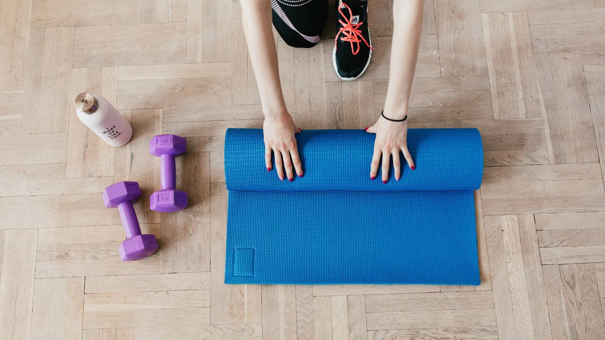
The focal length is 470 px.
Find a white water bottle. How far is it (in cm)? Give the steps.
Pixel: (103, 118)
Edge pixels: (77, 96), (127, 141)
Size in the image = sqrt((127 - 77)^2 + (141 - 96)^2) = 67 px
Actual size ≈ 16.1 cm
Distance = focal length * actual size / size in the image = 470 * 16.1 / 67 = 112.9 cm
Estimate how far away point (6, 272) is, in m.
1.164
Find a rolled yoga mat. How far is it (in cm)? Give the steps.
Pixel: (353, 210)
Edge pixels: (228, 216), (473, 207)
Size in the image = sqrt((473 - 228)^2 + (216 - 207)^2) = 245 px
Actual size ≈ 58.9 cm
Distance = focal length * actual size / size in the image = 470 * 58.9 / 245 = 113.0 cm
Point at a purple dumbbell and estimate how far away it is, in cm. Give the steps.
Pixel: (129, 221)
Edge pixels: (118, 182), (141, 258)
Size in the image = sqrt((141 - 118)^2 + (258 - 182)^2) = 79 px
Actual size ≈ 19.1 cm
Distance = focal length * actual size / size in the image = 470 * 19.1 / 79 = 113.6 cm
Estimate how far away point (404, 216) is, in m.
1.133
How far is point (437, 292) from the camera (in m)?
1.127
